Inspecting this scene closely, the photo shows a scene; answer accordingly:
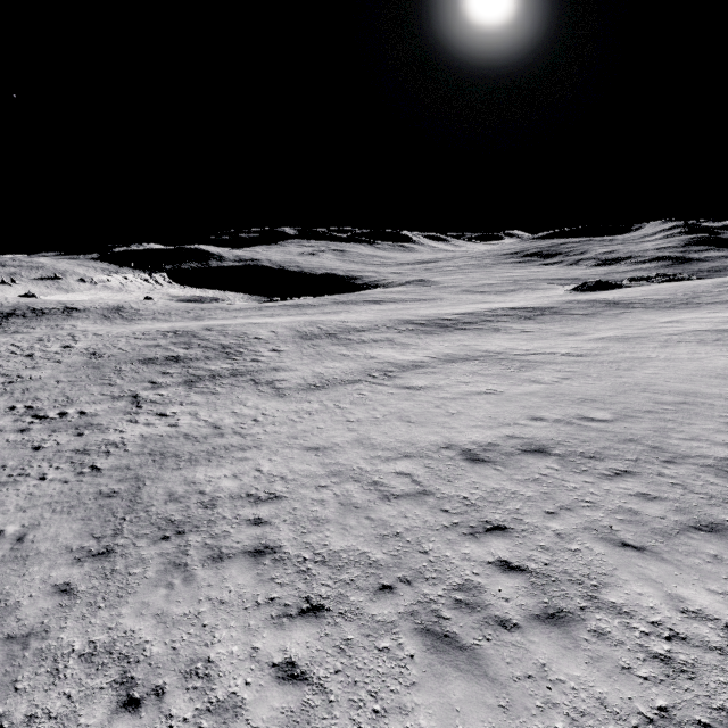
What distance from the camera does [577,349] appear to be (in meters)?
24.1

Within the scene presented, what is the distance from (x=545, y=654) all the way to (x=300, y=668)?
3.58 metres

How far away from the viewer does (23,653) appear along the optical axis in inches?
251

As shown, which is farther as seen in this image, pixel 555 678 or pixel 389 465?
pixel 389 465

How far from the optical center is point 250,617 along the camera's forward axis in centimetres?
647

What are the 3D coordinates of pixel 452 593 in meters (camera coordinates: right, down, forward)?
(1.56, 4.05, 6.43)

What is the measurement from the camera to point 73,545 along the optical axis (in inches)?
366

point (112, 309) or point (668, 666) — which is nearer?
point (668, 666)

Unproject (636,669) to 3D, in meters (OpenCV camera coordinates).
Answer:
(3.66, 4.11, 4.89)

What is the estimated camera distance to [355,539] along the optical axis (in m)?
8.10

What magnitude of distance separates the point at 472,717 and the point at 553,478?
620 centimetres

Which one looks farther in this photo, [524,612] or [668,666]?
[524,612]

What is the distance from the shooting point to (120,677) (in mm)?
5707

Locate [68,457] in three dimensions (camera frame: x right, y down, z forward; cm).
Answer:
(-1194, 380, 1473)

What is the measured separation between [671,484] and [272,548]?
9451 mm

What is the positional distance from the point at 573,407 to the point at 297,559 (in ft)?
37.9

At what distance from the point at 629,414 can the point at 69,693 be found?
15.8 metres

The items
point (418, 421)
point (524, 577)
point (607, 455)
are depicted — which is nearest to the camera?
point (524, 577)

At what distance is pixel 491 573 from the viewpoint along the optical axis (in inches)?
265

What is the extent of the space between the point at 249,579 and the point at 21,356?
115ft

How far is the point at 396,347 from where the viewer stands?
99.4 ft

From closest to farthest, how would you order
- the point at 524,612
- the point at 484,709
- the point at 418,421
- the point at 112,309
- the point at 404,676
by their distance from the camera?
the point at 484,709, the point at 404,676, the point at 524,612, the point at 418,421, the point at 112,309

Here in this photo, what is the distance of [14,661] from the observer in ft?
20.5
